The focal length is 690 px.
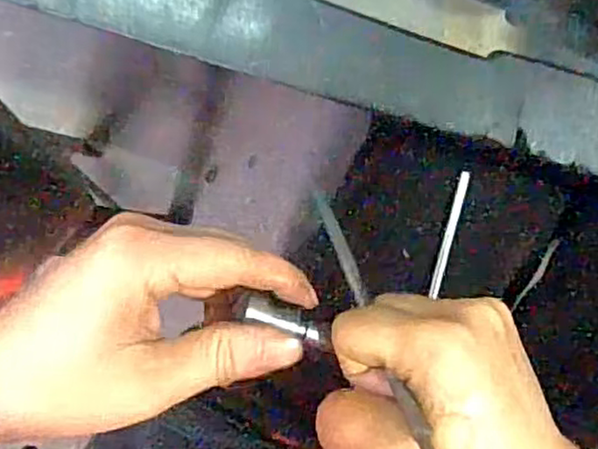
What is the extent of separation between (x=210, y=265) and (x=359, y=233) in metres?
0.16

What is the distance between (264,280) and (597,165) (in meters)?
0.17

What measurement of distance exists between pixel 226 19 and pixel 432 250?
0.17 metres

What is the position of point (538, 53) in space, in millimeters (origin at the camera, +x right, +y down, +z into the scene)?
(111, -79, 312)

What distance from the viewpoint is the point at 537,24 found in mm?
311

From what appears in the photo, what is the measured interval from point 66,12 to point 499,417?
0.949ft

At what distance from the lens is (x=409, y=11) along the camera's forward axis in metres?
0.33

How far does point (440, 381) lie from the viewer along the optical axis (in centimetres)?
23.2

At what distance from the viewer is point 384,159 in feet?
1.24

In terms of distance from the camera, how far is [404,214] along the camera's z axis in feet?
1.26

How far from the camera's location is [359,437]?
0.792 feet

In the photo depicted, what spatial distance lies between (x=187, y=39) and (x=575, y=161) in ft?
0.66

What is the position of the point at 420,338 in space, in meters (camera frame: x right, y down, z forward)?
(0.042, 0.038, 0.235)

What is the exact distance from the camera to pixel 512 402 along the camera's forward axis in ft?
0.79

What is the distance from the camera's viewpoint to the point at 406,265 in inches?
15.18

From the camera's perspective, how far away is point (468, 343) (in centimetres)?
23.3

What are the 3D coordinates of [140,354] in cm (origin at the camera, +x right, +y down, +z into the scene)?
(-5.3, 4.3, 23.1)
